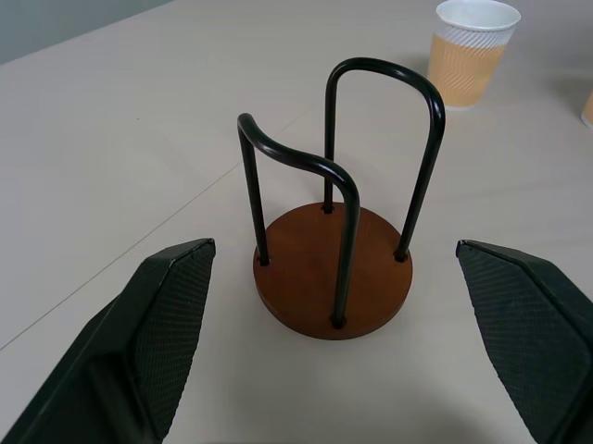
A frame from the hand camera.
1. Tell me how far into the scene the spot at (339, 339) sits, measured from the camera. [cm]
20.7 cm.
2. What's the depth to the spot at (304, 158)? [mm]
122 mm.
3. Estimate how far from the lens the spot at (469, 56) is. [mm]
327 mm.
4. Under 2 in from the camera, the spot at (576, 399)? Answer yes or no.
No.
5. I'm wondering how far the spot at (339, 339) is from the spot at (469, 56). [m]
0.280 m.
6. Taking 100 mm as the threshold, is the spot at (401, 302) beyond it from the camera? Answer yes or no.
Yes.
